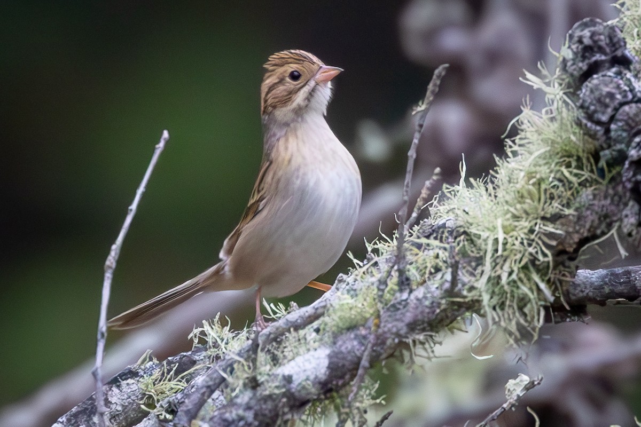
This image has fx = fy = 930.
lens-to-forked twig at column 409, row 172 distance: 29 cm
